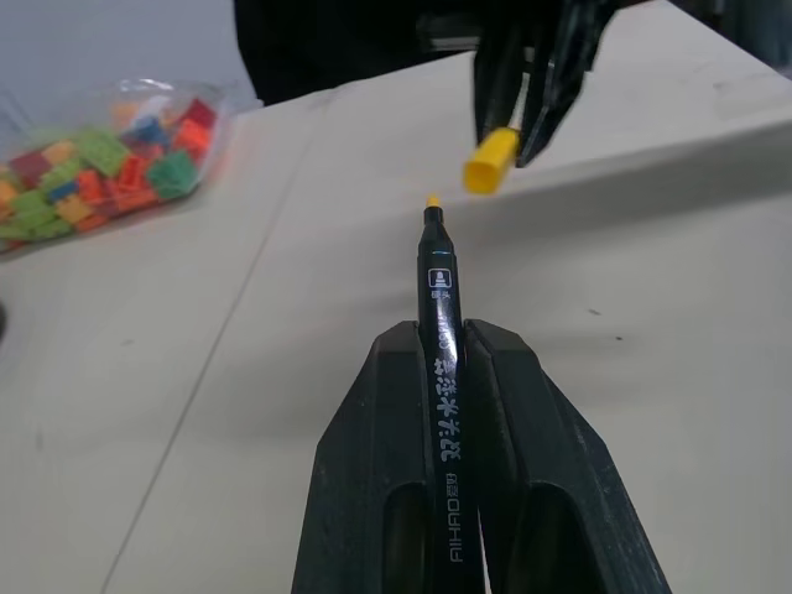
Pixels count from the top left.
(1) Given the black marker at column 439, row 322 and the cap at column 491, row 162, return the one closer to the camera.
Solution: It's the black marker.
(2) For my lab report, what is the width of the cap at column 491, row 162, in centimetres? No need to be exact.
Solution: About 1 centimetre.
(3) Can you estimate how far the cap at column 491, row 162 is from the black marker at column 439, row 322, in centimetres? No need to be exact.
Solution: Roughly 6 centimetres.
